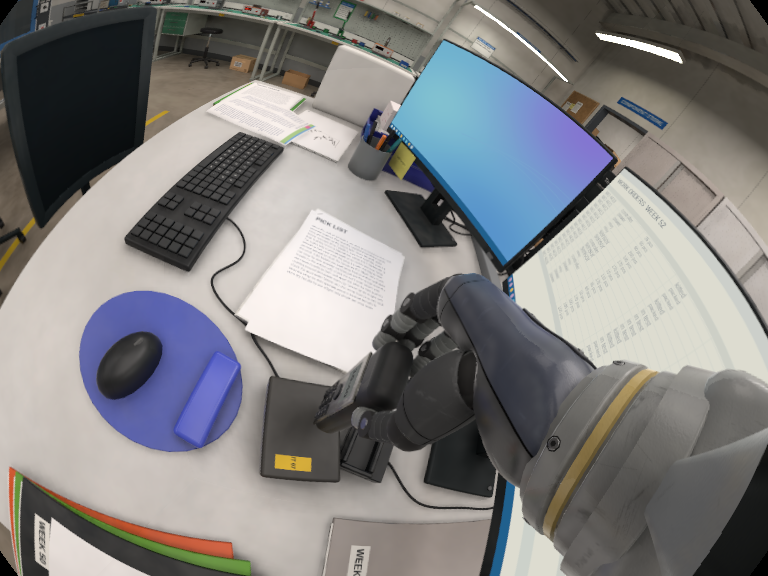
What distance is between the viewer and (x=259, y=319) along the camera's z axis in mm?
357

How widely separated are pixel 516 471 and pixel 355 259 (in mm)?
473

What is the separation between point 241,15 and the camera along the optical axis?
6.074ft

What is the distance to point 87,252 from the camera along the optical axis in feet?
0.848

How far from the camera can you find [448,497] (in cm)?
33.0

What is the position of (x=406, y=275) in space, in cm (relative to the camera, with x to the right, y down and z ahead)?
(4.6, -2.5, 56.8)

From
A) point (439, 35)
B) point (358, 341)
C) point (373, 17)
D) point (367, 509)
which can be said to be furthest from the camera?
point (439, 35)

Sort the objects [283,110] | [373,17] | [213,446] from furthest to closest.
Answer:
[373,17] → [283,110] → [213,446]

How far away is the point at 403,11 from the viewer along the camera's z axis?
2413mm

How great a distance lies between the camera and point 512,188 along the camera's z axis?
472 millimetres

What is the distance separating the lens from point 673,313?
0.525 ft

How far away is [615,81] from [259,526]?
4862 mm

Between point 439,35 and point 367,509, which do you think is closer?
point 367,509

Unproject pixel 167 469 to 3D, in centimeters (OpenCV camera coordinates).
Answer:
(-24.0, 20.1, 19.8)

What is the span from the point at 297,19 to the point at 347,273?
14.069 ft

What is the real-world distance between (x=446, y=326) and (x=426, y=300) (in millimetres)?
38

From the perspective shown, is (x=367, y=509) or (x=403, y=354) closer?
(x=403, y=354)

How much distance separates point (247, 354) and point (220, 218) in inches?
9.40

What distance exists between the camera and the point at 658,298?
0.602ft

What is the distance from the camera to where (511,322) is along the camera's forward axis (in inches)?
3.61

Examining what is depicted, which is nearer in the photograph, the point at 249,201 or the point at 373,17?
the point at 249,201

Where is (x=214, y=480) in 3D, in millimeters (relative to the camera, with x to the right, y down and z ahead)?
(-189, 215, 221)

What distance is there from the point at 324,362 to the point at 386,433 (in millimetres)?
261
